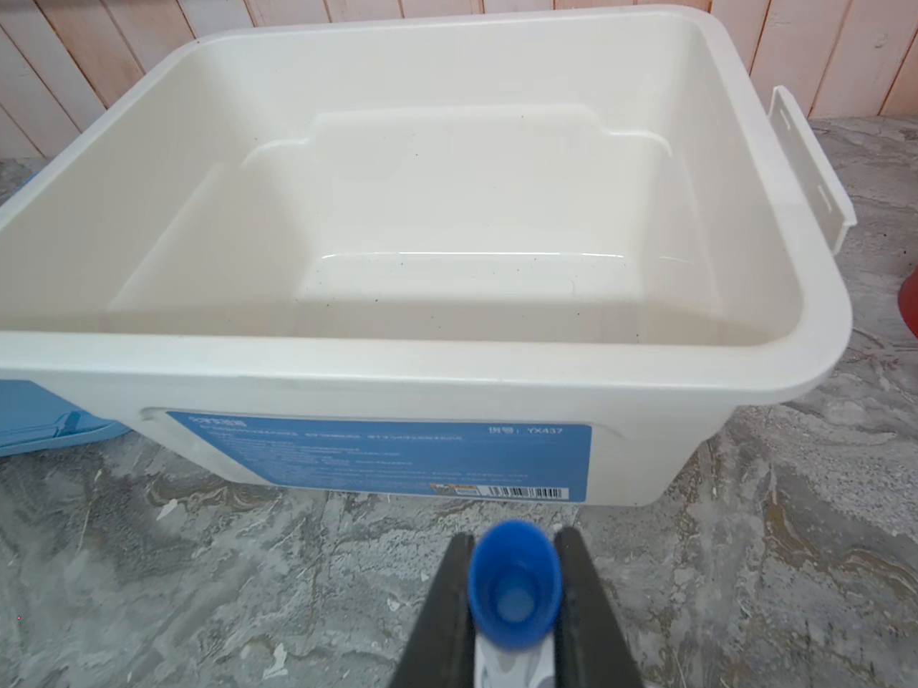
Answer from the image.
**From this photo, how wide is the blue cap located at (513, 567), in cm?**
Something like 1.5 centimeters.

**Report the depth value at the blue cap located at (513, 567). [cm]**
About 8.2 centimeters.

